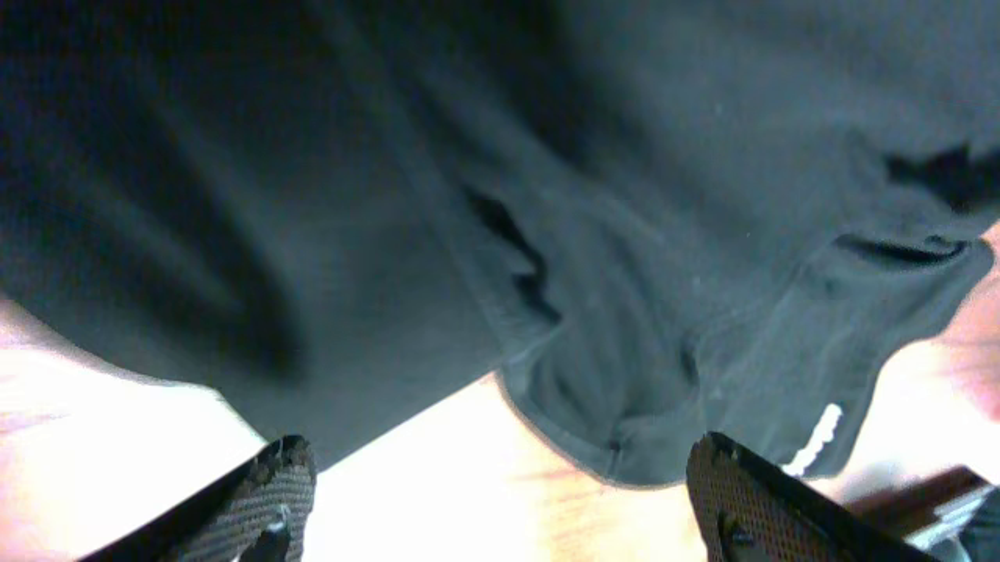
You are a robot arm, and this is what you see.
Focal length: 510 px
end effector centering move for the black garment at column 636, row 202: 4 centimetres to the right, then 3 centimetres up
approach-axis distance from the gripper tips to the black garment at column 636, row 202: 8 centimetres
